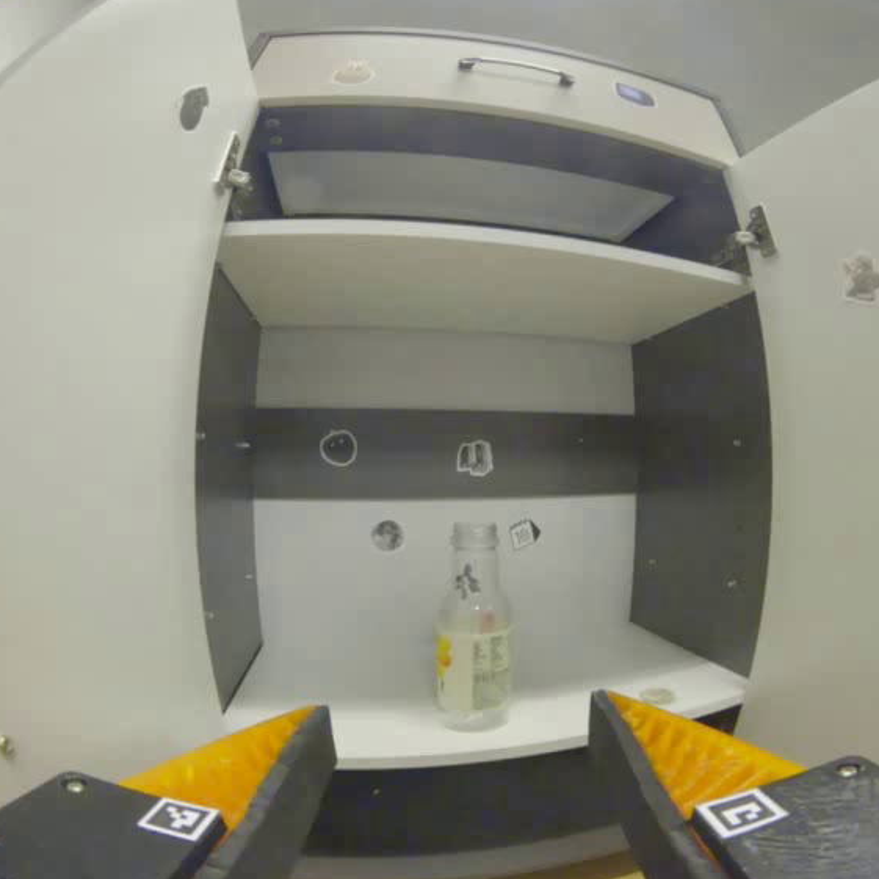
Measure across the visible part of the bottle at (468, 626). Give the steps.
Actual size ≈ 6.1 cm
Edges: (434, 627), (509, 625)
Size in pixels = √((509 − 434)² + (627 − 625)²) = 75 px
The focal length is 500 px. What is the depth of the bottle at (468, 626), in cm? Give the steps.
Depth = focal length × actual size ÷ size in pixels = 500 × 6.1 ÷ 75 = 40.7 cm
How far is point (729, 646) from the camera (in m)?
0.442
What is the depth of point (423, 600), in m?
0.608
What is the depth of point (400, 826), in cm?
41.4
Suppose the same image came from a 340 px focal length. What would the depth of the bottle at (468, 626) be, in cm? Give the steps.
Depth = focal length × actual size ÷ size in pixels = 340 × 6.1 ÷ 75 = 27.7 cm
